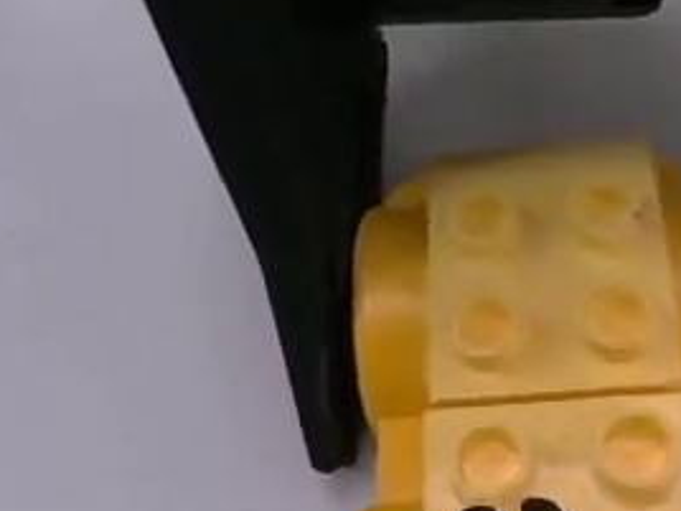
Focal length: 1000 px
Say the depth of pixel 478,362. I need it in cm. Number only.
12.4
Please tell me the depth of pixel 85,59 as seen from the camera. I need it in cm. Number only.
22.0
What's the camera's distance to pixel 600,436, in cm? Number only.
11.6
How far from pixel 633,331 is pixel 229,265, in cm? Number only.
8.5
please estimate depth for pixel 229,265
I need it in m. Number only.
0.186
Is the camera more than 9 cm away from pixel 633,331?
Yes.
